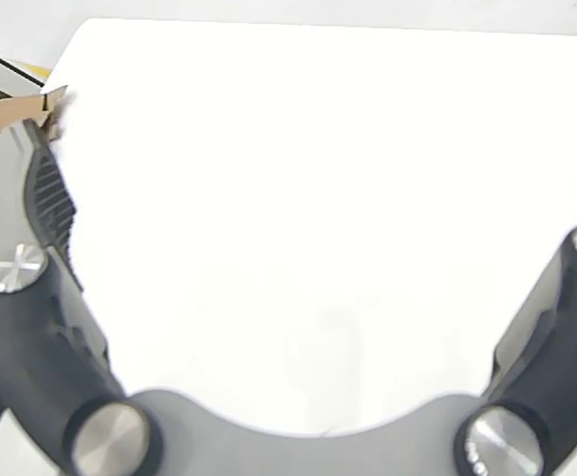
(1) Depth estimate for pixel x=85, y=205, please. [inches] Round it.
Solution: 24 inches
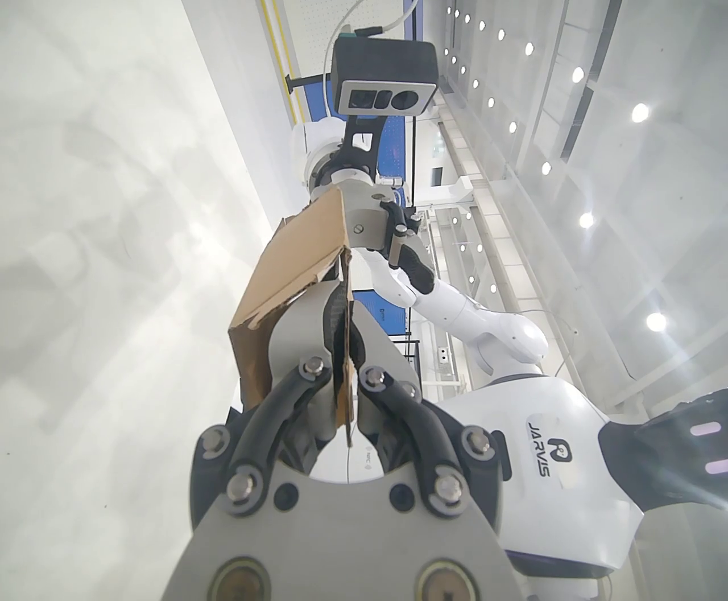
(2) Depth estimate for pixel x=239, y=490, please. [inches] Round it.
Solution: 2 inches
